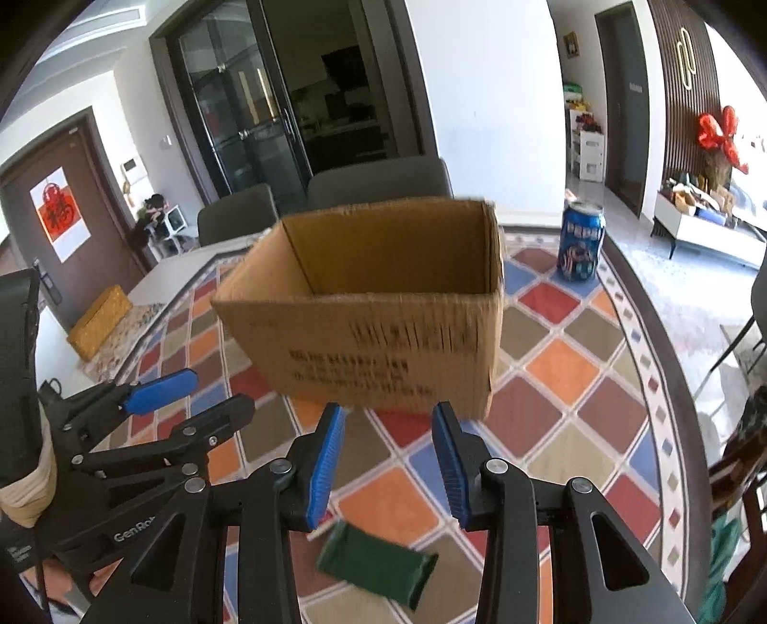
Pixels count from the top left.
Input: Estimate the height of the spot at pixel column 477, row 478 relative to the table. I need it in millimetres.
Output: 167
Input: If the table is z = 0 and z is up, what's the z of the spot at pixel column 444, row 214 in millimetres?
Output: 136
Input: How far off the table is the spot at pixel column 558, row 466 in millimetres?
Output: 0
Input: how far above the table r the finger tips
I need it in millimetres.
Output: 136
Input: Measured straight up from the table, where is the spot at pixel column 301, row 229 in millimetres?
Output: 135
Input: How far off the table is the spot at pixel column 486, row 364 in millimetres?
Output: 93
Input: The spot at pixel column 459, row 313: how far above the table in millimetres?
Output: 140
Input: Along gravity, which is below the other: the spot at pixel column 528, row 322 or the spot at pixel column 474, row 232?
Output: spot at pixel column 528, row 322
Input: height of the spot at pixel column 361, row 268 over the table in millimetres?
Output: 76
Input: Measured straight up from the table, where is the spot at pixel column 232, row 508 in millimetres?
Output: 186
